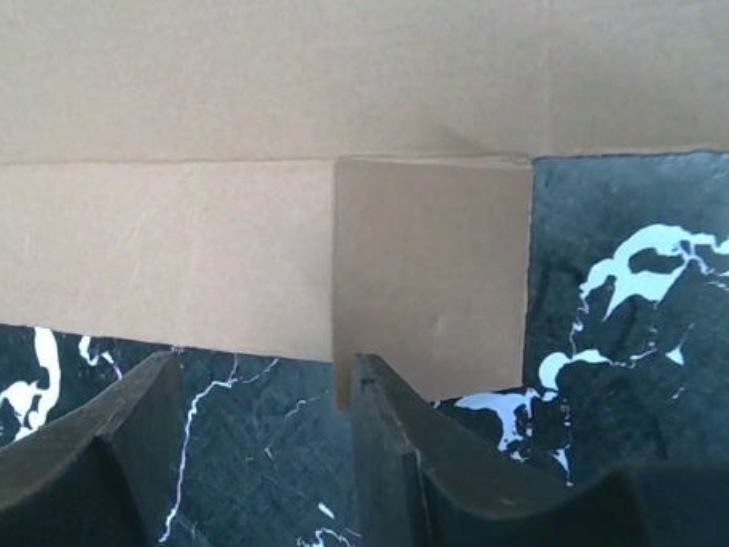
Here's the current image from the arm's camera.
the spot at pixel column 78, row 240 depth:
238 mm.
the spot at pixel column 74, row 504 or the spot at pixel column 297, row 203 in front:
The spot at pixel column 74, row 504.
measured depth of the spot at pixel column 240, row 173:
213 mm.
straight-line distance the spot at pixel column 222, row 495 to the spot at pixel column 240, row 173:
107 mm.
